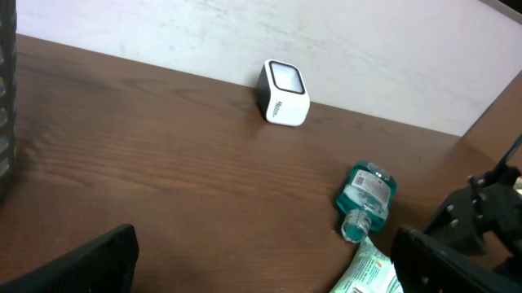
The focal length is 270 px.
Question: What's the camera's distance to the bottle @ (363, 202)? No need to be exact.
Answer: 36cm

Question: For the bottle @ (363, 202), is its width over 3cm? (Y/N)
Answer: Y

